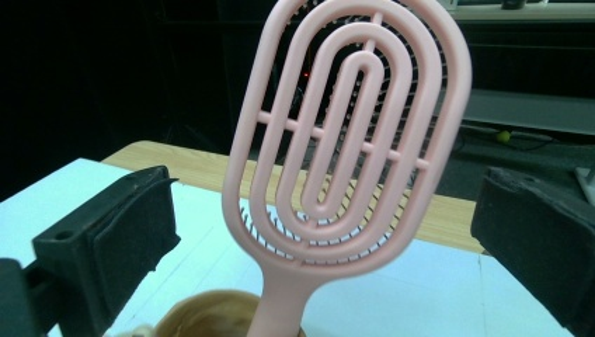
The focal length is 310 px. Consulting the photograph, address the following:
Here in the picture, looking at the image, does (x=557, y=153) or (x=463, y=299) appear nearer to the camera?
(x=463, y=299)

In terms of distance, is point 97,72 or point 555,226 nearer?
point 555,226

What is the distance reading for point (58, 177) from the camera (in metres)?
0.400

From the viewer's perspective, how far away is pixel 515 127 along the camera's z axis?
165.7cm

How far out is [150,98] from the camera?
3.983 feet

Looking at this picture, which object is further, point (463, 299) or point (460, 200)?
point (460, 200)

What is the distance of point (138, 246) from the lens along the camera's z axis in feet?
0.234

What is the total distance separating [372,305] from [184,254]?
16.9 cm

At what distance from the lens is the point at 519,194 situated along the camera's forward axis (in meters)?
0.074

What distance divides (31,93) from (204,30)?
1.867ft

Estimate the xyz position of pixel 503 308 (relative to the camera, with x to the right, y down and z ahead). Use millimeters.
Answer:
(146, 99, 215)

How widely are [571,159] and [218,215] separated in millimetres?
1886

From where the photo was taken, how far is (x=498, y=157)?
157.2 cm

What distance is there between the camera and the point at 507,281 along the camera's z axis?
0.232 metres

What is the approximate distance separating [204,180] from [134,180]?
32.8 centimetres

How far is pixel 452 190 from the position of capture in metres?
1.397

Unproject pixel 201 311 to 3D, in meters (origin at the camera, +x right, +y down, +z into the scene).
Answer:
(-0.048, 0.072, 0.153)
